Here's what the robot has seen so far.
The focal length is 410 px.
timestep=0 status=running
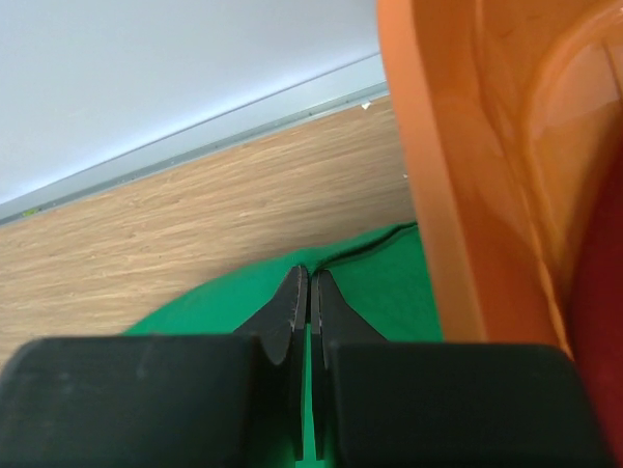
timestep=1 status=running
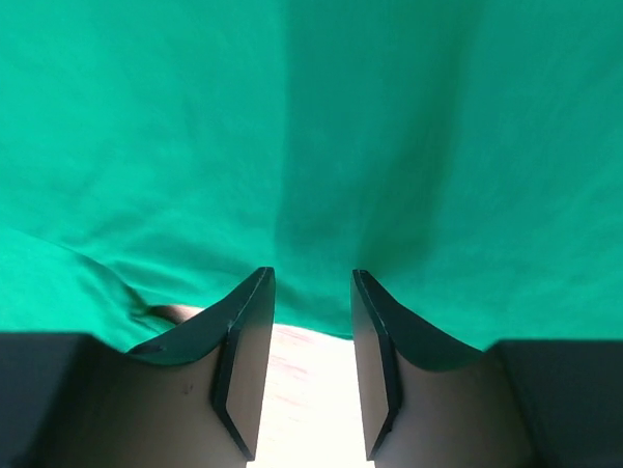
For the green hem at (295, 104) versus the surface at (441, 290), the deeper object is the surface at (441, 290).
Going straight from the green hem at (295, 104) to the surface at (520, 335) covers 0.11 m.
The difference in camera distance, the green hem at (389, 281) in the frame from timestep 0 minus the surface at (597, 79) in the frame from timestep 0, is 0.06 m.
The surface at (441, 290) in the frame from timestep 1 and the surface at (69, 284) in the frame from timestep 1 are 0.19 m apart.
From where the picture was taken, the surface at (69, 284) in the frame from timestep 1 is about 0.21 m away.
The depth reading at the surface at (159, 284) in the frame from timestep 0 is 0.38 m.
